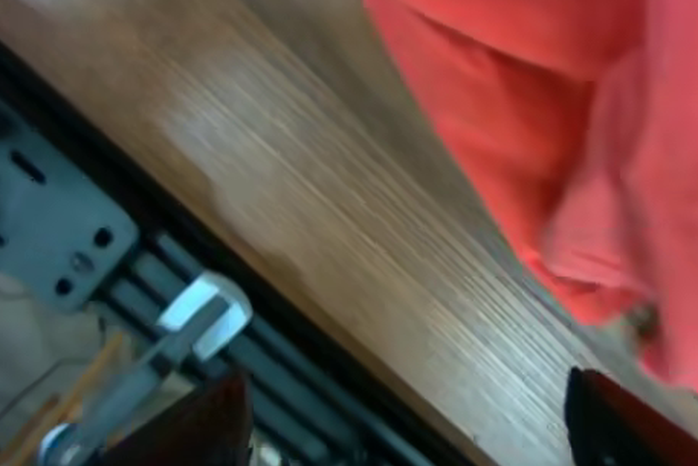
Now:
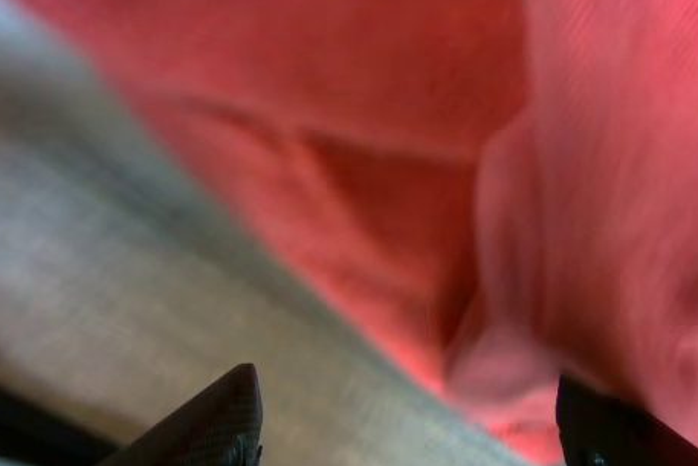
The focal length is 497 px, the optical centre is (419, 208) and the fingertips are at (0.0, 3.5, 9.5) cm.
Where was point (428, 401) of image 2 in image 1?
[518, 260]
